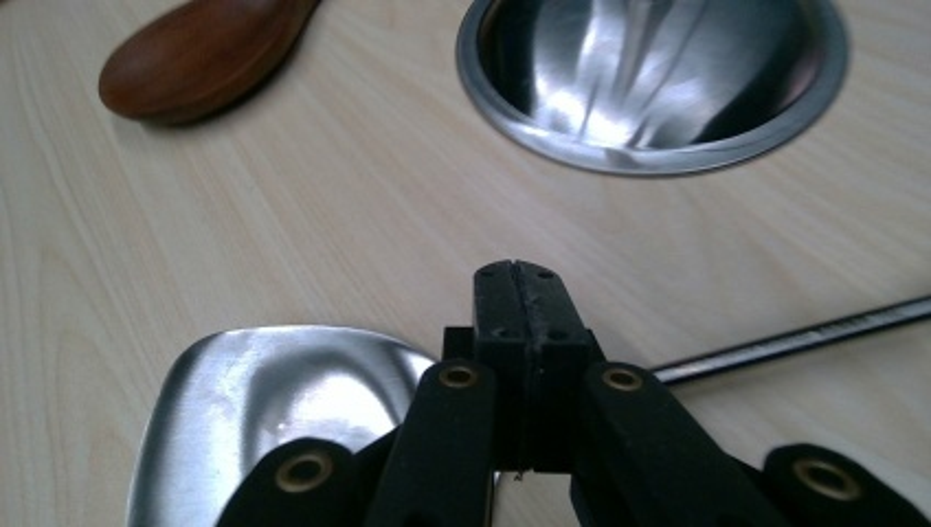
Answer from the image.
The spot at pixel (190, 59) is 1.6 centimetres above the tabletop.
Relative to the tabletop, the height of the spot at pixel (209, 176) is 0.0 centimetres.
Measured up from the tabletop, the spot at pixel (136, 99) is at 1.6 centimetres.
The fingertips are 3.2 centimetres off the tabletop.
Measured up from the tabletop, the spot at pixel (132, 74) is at 1.8 centimetres.
